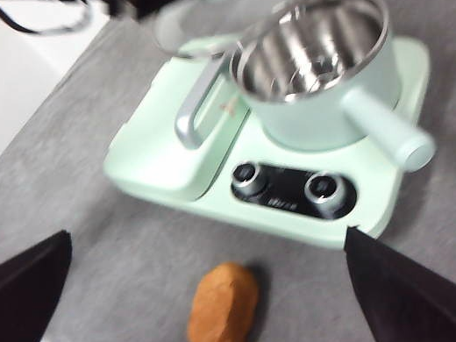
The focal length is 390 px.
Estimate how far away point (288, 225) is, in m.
0.374
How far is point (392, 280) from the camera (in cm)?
9.4
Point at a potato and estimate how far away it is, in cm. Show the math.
Position in the image: (224, 301)
Edge pixels: (192, 305), (252, 318)
Span in the image = √((252 - 192)² + (318 - 305)²) = 61 px
Real span ≈ 5.9 cm
Depth = focal length · real span / span in the image = 390 · 5.9 / 61 = 37.7 cm
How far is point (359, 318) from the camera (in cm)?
34.6
